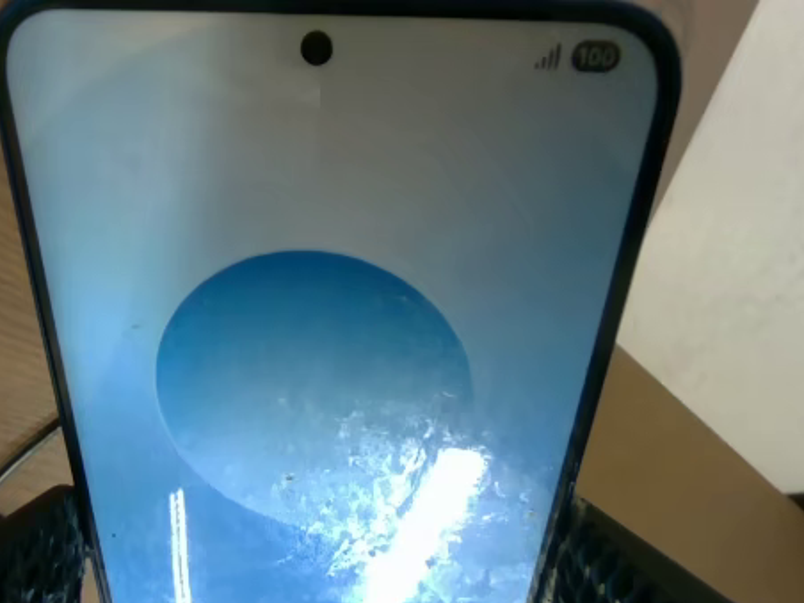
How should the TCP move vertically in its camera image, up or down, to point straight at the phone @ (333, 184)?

up

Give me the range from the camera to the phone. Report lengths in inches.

2.5

